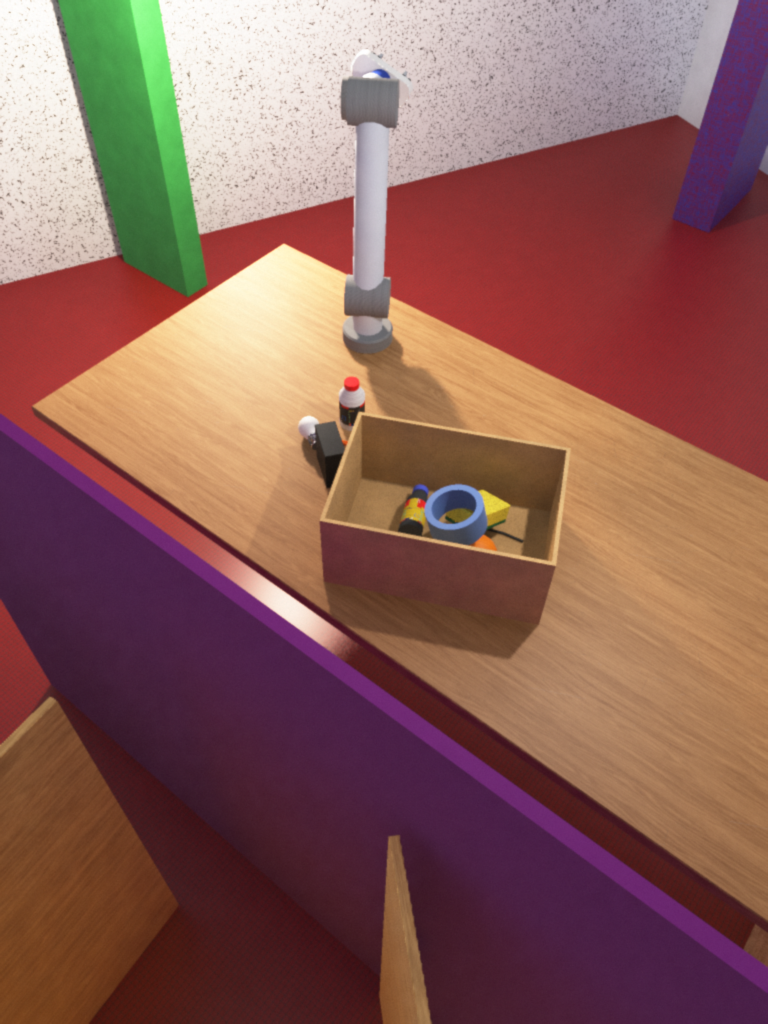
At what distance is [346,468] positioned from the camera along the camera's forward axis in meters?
1.481

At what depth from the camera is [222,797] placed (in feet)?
5.788

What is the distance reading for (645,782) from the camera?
4.190ft

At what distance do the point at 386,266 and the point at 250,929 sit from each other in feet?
8.504

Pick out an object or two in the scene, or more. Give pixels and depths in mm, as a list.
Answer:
- bottle (414,512): 1528 mm
- bulb (308,430): 1690 mm

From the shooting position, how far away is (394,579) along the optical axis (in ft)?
4.748

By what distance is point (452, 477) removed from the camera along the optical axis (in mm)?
1598

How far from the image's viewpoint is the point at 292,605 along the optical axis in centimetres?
249.2

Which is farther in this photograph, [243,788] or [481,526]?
[243,788]

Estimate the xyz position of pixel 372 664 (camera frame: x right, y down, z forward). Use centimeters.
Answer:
(-3.2, 42.4, 237.1)

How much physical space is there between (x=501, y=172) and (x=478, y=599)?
3.214 meters

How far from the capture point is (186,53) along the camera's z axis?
124.40 inches

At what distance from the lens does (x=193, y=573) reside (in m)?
1.030

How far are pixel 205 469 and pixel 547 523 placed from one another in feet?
2.188

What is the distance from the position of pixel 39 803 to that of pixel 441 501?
781 mm

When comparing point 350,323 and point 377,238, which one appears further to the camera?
point 350,323

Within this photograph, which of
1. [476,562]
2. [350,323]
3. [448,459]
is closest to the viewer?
[476,562]

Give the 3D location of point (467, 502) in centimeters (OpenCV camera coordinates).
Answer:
(14.3, -1.6, 145.8)
